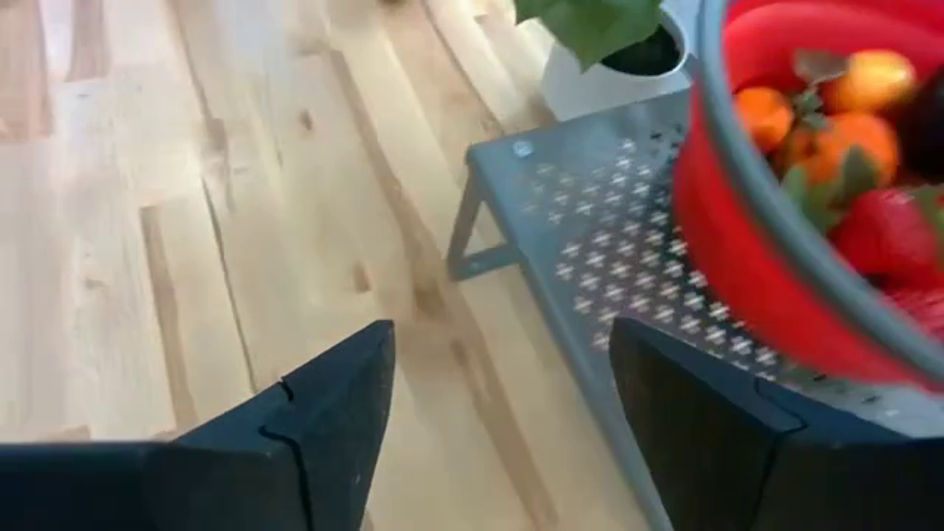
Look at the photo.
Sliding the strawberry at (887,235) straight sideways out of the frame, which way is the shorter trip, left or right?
Right.
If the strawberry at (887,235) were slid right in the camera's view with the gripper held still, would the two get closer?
No.
